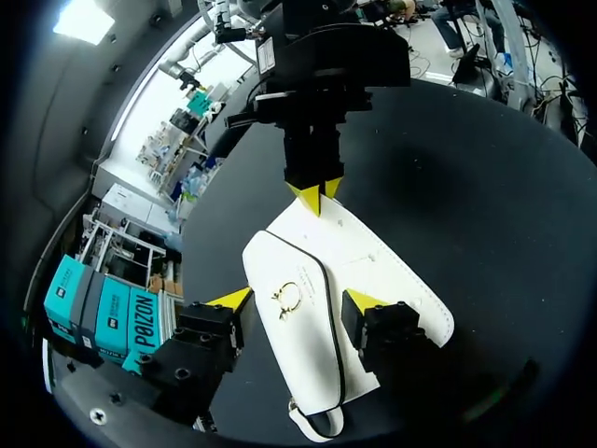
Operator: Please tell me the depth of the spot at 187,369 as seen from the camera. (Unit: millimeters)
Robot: That's 45 mm.
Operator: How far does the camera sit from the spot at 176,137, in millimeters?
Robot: It's 3452 mm away.
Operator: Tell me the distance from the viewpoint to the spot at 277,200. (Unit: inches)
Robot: That's 12.7 in.
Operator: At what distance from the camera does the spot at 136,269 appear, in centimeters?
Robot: 225.0 cm or so.
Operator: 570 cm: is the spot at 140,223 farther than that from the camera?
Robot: nope
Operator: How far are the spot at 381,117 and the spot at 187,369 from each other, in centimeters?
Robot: Close to 32.0 cm.
